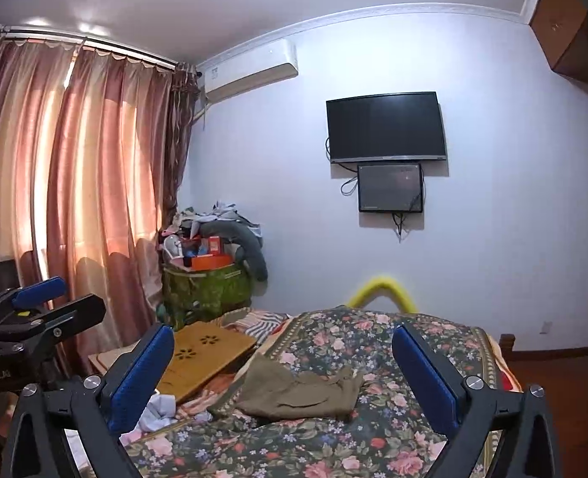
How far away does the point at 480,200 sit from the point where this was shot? 1.274m or so.
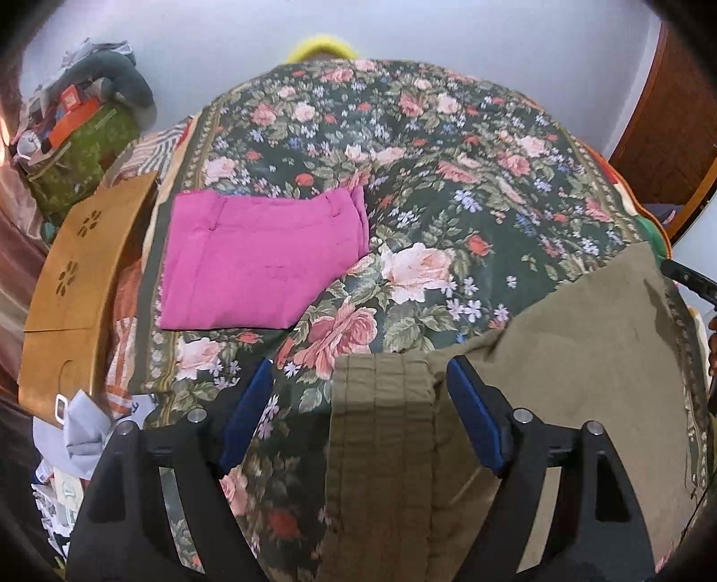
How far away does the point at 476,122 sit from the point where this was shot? 0.393m or so.
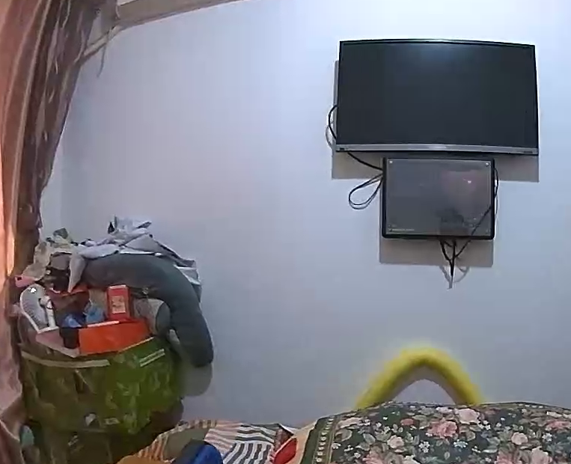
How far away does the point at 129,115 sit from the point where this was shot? 1.997m or so.
